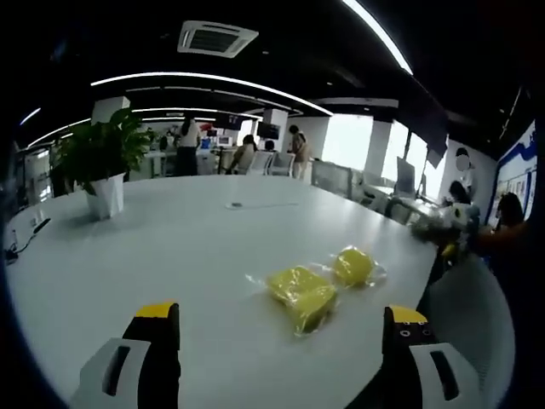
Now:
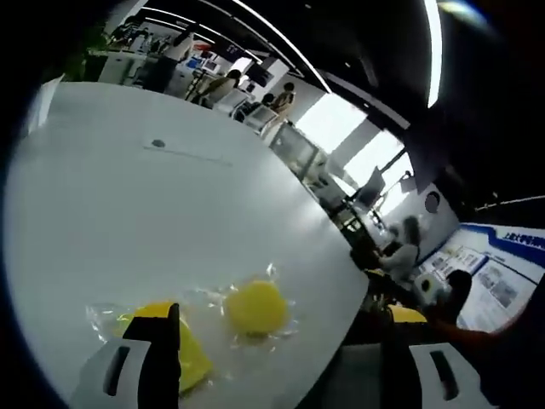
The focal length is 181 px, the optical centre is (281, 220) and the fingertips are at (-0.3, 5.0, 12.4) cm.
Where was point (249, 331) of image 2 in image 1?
[352, 282]
